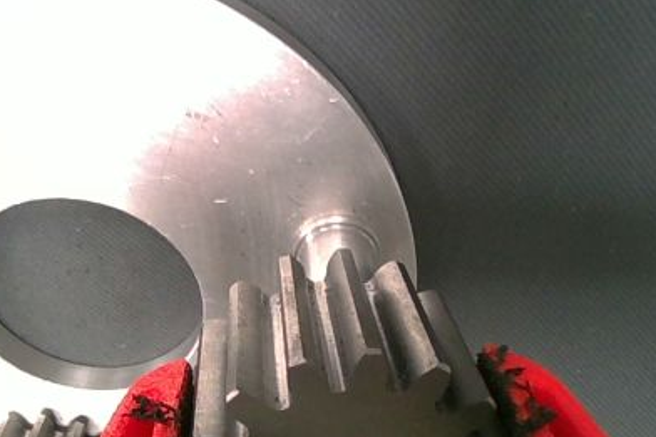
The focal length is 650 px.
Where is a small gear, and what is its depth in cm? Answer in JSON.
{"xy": [338, 347], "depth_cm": 8.0}
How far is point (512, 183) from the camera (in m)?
0.125
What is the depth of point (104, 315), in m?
0.143
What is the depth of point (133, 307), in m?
0.142
